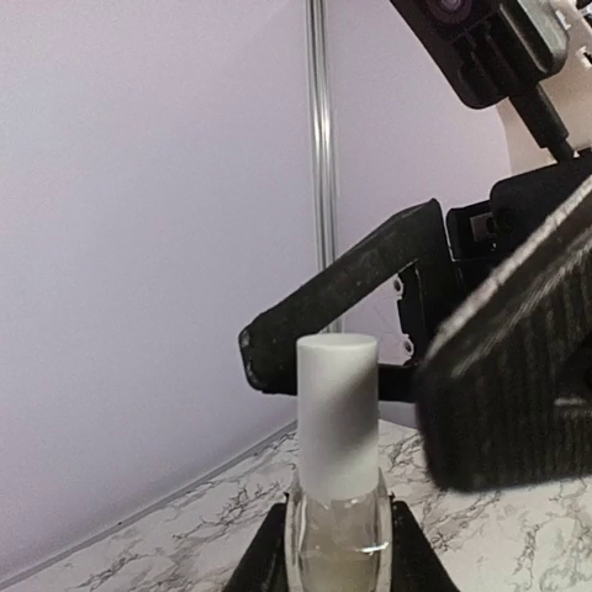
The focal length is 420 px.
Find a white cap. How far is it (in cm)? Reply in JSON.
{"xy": [337, 363], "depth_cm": 7.6}
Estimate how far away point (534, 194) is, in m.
0.104
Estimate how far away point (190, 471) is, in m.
0.657
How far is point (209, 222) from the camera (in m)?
0.644
